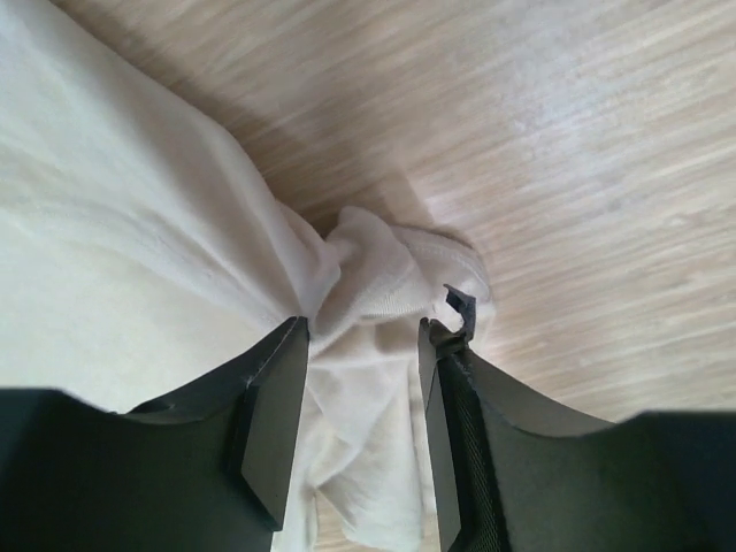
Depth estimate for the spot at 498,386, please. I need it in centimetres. approximately 9.1 cm
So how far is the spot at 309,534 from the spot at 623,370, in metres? approximately 0.236 m
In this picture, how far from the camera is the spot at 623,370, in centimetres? approximately 24.3 cm
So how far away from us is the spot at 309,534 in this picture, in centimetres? approximately 31.7 cm
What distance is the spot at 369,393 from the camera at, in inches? approximately 9.0 in
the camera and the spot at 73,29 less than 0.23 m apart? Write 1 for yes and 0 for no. 1
